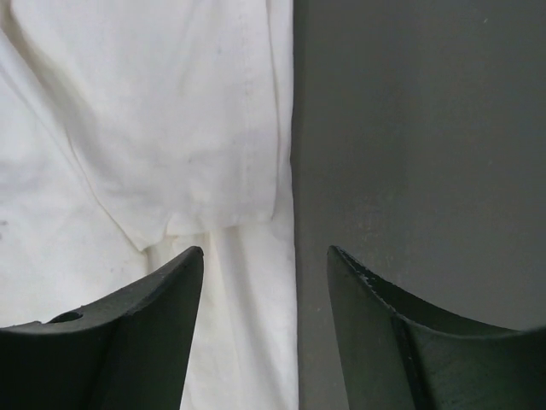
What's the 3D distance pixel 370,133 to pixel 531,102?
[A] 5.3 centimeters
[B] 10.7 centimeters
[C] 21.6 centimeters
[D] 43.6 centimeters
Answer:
B
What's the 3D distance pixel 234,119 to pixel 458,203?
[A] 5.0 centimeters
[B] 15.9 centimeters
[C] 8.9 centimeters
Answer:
B
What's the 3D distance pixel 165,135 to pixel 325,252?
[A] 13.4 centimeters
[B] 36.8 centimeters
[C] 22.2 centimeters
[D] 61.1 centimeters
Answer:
A
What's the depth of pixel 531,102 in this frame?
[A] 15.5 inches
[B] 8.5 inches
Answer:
B
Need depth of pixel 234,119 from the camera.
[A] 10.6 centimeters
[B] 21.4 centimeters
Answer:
B
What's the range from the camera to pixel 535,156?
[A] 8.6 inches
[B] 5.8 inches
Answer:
A
